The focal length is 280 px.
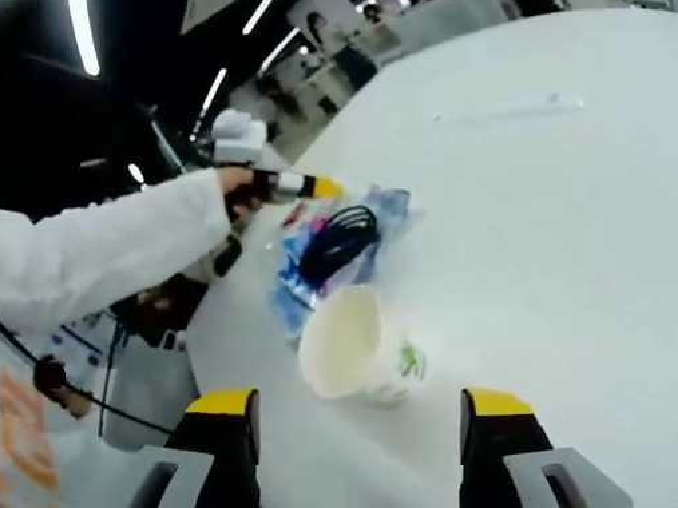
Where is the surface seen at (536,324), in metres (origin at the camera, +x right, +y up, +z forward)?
(0.134, -0.047, 0.154)

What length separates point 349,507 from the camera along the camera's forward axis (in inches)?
6.07

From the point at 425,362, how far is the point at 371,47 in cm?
293.8

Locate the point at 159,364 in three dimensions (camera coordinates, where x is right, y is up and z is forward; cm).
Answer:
(-37.4, -22.3, 46.9)

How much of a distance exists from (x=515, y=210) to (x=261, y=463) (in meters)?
0.36

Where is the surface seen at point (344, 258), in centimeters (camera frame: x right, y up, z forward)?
(0.5, -0.4, 27.3)

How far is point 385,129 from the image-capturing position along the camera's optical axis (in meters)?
0.52

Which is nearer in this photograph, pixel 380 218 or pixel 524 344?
pixel 524 344

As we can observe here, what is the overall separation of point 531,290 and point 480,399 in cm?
12.7

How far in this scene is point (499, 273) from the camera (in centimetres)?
19.8

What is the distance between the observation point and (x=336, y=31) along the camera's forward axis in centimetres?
259.3

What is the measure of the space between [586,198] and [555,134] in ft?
0.35

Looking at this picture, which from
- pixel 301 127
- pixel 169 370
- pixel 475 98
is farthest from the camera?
pixel 301 127

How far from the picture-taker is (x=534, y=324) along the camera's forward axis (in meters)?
0.16

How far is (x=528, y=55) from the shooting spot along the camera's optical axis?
0.34 m

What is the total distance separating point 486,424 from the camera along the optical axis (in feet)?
0.23

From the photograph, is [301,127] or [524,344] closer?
[524,344]

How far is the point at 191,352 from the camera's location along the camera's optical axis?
1.795 feet

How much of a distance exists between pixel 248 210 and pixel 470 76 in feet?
1.57

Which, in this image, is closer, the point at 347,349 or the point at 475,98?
the point at 347,349

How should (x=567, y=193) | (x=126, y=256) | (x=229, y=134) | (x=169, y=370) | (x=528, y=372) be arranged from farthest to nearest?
(x=169, y=370) > (x=229, y=134) > (x=126, y=256) > (x=567, y=193) > (x=528, y=372)

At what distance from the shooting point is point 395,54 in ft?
7.20

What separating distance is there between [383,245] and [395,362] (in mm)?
171
